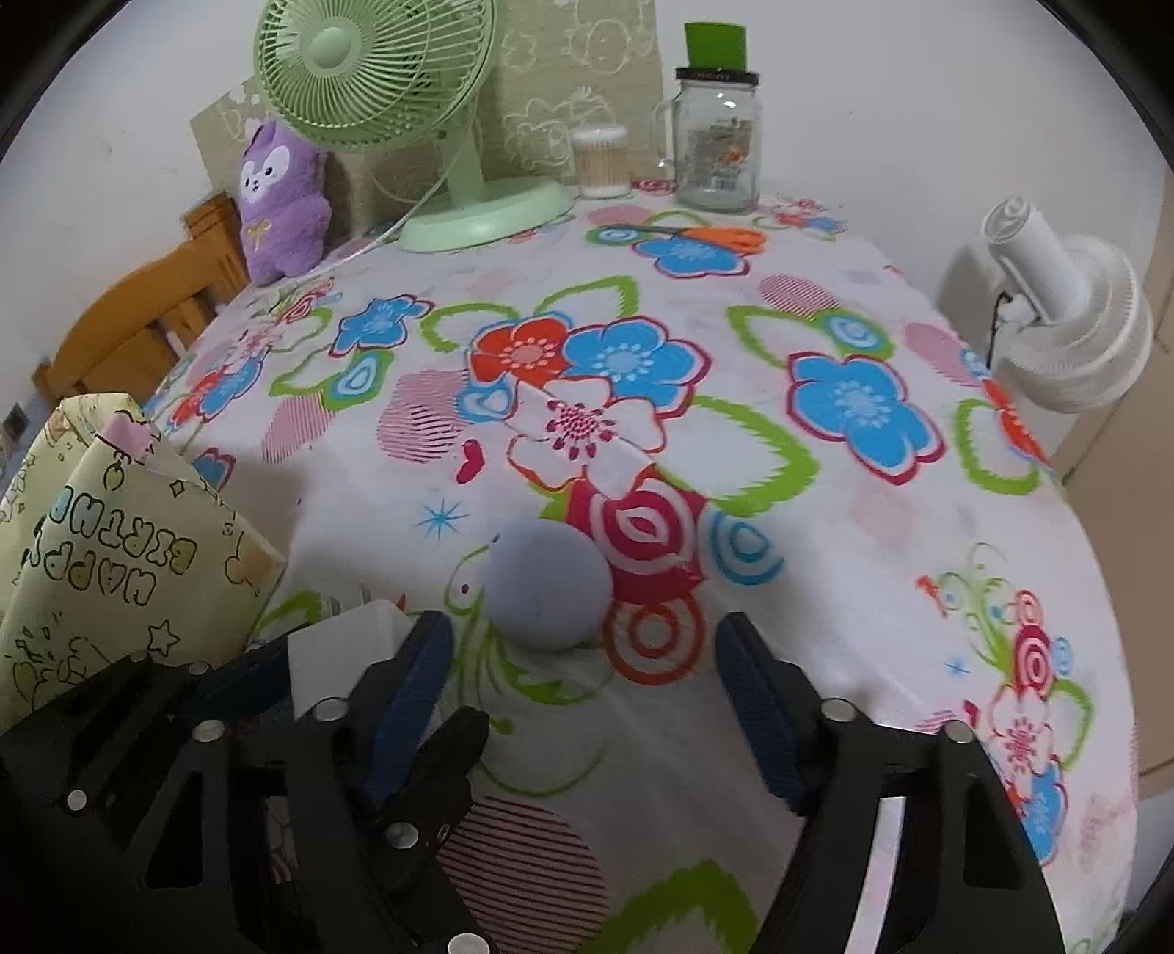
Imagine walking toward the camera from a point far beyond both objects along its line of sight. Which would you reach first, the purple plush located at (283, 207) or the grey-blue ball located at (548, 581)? the purple plush
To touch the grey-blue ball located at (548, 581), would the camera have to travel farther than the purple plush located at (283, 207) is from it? no
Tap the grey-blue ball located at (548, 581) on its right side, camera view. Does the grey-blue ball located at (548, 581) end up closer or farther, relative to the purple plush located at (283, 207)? closer
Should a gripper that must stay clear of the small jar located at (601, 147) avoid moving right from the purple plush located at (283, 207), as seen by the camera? yes
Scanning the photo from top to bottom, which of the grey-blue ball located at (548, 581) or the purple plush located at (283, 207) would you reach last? the grey-blue ball
